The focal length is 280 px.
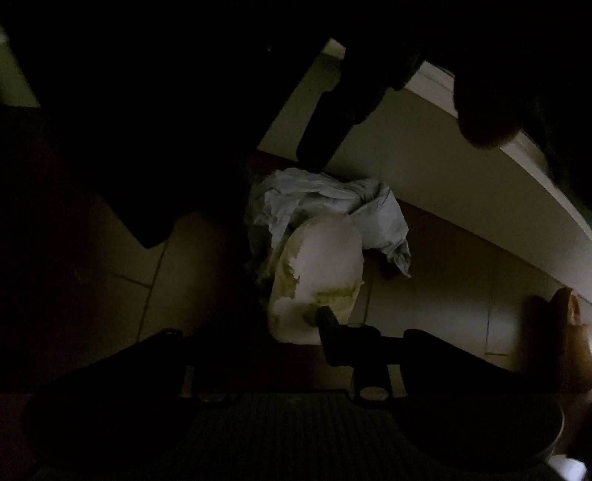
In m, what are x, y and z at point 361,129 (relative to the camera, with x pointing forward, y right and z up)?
(0.165, 0.040, 0.078)

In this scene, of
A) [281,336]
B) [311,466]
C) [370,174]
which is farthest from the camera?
[370,174]

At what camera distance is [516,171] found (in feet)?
0.51

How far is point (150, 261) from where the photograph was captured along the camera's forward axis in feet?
0.58

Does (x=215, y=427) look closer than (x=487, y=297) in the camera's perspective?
Yes

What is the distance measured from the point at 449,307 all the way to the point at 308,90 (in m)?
0.23

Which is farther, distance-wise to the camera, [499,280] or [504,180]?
[499,280]

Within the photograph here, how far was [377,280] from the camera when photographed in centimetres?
22.9

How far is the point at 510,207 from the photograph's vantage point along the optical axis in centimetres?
19.6

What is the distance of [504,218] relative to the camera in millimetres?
216

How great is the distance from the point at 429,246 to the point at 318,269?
16.3 centimetres

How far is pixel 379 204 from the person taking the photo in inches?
7.71

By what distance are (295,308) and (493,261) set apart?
270 mm

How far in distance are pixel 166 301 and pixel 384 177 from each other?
7.52 inches

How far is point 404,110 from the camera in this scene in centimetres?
14.0

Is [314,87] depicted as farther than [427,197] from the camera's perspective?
No

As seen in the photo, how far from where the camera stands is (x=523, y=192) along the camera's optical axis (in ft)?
0.56

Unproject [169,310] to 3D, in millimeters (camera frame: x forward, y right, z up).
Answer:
(173, -92, -43)

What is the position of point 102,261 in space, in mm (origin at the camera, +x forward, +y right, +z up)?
(165, -148, -9)

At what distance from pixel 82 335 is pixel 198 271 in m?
0.11

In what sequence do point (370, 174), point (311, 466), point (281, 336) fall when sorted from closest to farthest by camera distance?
point (311, 466) → point (281, 336) → point (370, 174)

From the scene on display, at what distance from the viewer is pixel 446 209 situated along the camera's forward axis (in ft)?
0.76

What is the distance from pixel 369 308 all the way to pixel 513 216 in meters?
0.17
